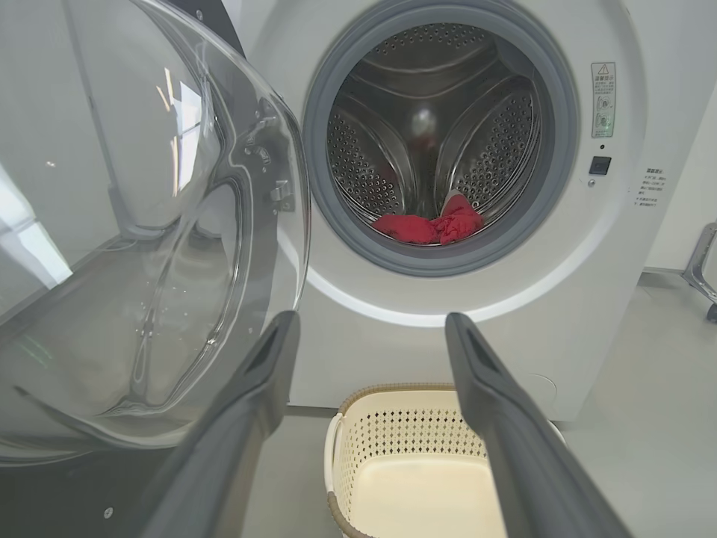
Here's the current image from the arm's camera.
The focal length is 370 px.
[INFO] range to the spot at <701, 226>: 936 millimetres
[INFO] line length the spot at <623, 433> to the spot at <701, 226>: 718 millimetres
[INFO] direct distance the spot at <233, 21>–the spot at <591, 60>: 366 millimetres
